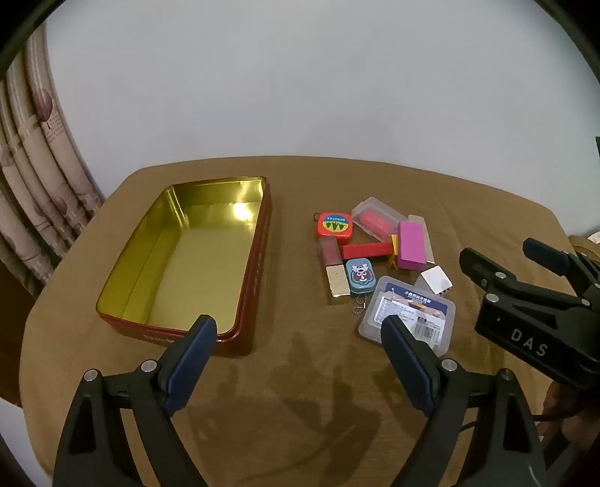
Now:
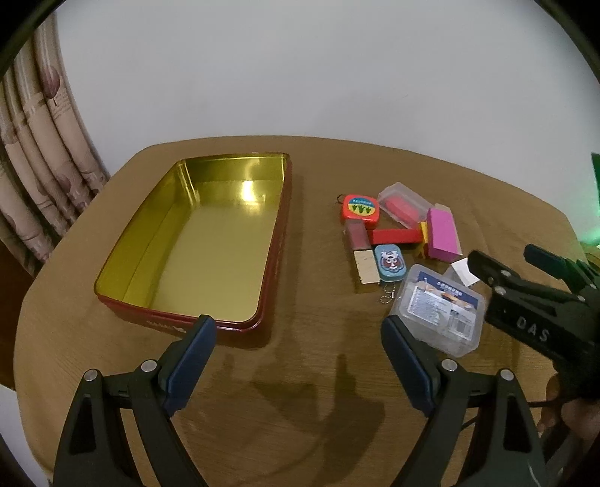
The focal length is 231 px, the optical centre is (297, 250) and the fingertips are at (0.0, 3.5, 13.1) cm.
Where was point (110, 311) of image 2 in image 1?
[110, 327]
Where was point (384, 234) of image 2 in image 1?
[356, 249]
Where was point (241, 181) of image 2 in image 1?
[225, 204]
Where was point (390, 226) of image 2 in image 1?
[364, 240]
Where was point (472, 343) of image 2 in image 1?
[441, 349]
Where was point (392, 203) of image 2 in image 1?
[365, 218]
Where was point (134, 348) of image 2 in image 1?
[133, 360]
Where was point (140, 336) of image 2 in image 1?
[137, 353]
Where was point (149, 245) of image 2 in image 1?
[143, 267]
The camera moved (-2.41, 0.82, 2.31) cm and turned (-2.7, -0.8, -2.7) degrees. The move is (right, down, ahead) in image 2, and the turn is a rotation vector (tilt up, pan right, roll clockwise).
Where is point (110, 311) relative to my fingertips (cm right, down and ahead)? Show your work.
In image 1: (110, 327)
Lens distortion: too large to triangulate
Depth by eye: about 19.7 cm
Right of the camera: about -22.0 cm
Down from the camera: about 7.1 cm
From the fingertips = (right, down, depth) - fingertips = (-22.0, 7.1, 19.7) - (0.0, 3.5, 13.1) = (-22.0, 3.6, 6.6) cm
Between the fingers? no
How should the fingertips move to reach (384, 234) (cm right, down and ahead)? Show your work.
In image 1: (356, 249)
Lens distortion: too large to triangulate
Depth by eye: about 25.2 cm
Right of the camera: about 10.1 cm
Down from the camera: about -1.9 cm
From the fingertips = (right, down, depth) - fingertips = (10.1, -1.9, 25.2) - (0.0, 3.5, 13.1) = (10.1, -5.4, 12.1) cm
Between the fingers? no
